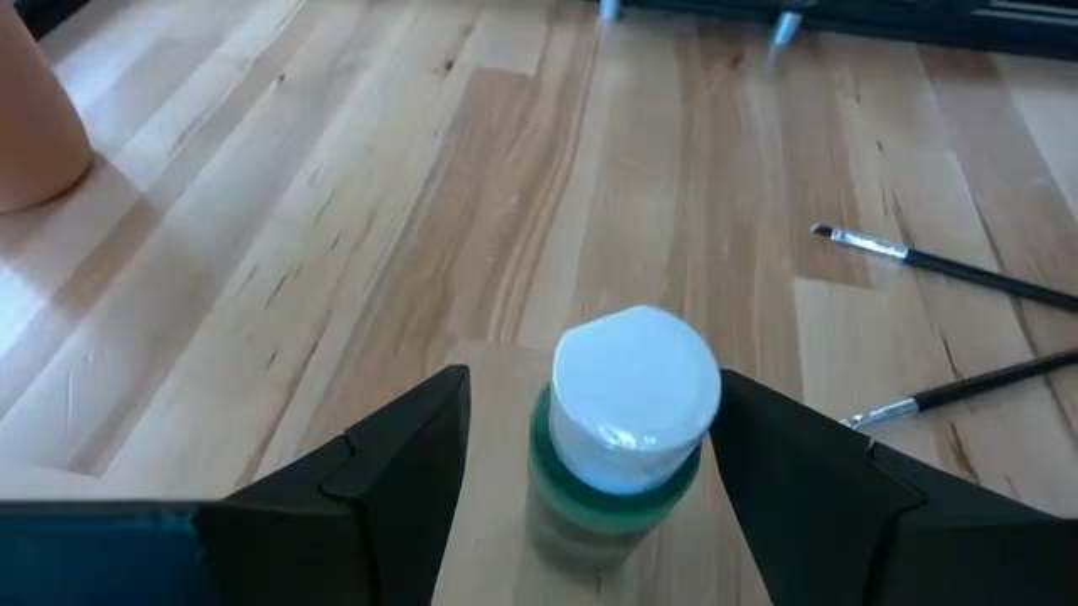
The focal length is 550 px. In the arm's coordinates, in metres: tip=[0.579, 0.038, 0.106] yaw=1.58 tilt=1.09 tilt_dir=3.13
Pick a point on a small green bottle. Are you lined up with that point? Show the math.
Small green bottle: pixel (622, 441)
Where the gripper would land, going straight down: (593, 402)
Offset right in the image ≈ 0.001 m
Offset up in the image ≈ -0.020 m
Image right, in the arm's axes = (cos(yaw), sin(yaw)) = (cos(1.58), sin(1.58)) = (-0.009, 1.000)
Image up, in the arm's axes = (-sin(yaw), cos(yaw)) = (-1.000, -0.009)
Move = offset right · image right + offset up · image up = 0.001 · (-0.009, 1.000) + (-0.020) · (-1.000, -0.009) = (0.020, 0.001) m
New position = tip + move = (0.579, 0.038) + (0.020, 0.001) = (0.599, 0.039) m
Distance to move = √(0.020² + 0.001²) = 0.02002 m
Lined up (within 0.02 m)? 0.02002 ≥ 0.02, so no
